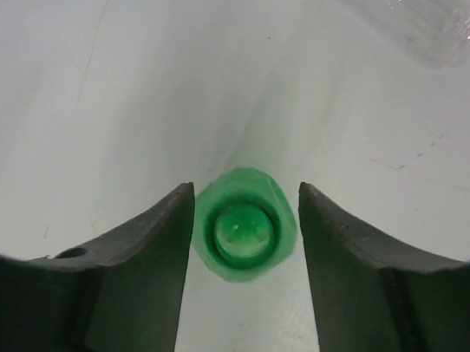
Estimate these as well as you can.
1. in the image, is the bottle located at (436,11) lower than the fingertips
No.
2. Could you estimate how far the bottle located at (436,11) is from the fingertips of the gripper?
Distance is 0.228 meters.
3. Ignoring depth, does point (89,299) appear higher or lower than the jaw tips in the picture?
In the picture, point (89,299) appears lower than the jaw tips.
